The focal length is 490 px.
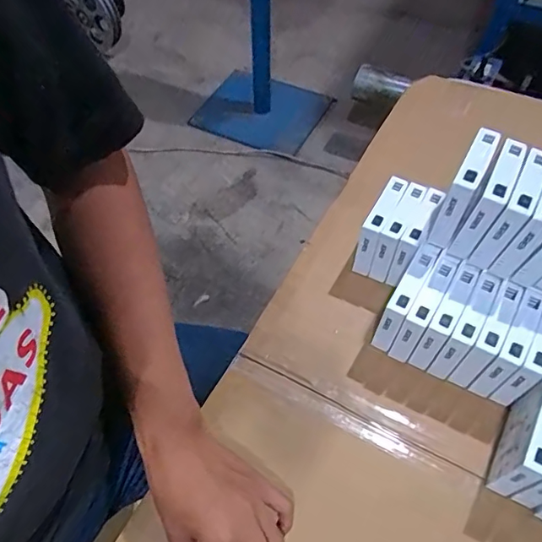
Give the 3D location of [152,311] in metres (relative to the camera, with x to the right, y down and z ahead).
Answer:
(-0.102, 0.034, 0.415)

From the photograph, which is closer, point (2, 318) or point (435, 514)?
point (2, 318)

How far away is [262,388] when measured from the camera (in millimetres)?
532

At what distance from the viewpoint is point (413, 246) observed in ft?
1.77

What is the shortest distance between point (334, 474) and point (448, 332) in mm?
179

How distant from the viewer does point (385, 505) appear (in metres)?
0.47

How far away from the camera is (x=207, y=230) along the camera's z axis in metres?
1.60

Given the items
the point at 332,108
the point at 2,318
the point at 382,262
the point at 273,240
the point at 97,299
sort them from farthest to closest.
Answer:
the point at 332,108 > the point at 273,240 > the point at 382,262 > the point at 97,299 > the point at 2,318

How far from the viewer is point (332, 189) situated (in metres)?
1.73

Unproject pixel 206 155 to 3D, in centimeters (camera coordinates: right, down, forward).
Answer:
(-23.4, -41.3, 178.4)

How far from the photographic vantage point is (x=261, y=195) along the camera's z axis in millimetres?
1727

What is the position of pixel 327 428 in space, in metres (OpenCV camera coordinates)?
(0.058, 0.165, 0.514)

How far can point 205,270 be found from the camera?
1.51m

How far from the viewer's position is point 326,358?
551 mm

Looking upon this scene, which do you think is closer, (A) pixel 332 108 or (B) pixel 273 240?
(B) pixel 273 240

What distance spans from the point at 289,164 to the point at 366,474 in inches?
55.30

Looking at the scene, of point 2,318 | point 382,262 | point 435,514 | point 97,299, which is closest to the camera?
point 2,318

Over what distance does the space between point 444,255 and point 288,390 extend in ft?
0.71

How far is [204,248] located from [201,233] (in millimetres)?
61

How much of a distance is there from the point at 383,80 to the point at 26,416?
1.58 metres

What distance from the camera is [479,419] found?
512 mm

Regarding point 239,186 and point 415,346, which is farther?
point 239,186

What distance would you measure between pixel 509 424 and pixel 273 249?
115.7 cm
